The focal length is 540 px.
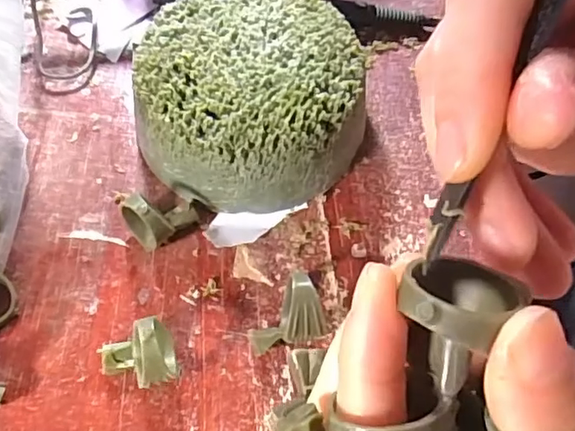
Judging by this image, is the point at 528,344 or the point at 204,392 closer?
the point at 528,344

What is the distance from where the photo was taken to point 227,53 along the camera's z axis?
0.760 ft

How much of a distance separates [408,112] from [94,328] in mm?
183

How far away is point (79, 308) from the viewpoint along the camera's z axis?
0.732ft

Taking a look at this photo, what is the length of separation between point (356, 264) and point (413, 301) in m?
0.133

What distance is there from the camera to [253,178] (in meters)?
0.224

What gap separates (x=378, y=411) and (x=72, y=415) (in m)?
0.145

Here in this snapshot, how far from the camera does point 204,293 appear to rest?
0.750ft

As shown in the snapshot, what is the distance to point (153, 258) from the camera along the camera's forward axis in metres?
0.234

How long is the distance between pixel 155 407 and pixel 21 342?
0.206 ft

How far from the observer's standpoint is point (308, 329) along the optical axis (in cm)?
20.6

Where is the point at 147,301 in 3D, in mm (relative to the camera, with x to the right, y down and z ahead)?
(-60, 37, 226)

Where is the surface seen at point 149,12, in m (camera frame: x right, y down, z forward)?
(-0.078, -0.115, 0.297)

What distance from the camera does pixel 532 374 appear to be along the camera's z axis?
0.318ft

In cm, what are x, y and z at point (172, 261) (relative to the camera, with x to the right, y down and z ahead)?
(-5.1, 2.0, 23.5)

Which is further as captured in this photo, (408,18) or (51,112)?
(408,18)

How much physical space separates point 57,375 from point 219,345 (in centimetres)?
6.6

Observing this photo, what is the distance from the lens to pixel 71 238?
237 mm

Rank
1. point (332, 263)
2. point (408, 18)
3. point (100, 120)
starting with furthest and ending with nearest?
1. point (408, 18)
2. point (100, 120)
3. point (332, 263)

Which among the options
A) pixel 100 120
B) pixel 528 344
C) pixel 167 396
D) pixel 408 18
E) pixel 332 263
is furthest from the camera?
pixel 408 18

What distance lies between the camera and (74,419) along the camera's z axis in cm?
20.3

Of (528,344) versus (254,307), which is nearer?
(528,344)

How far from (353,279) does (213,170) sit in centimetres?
7.6
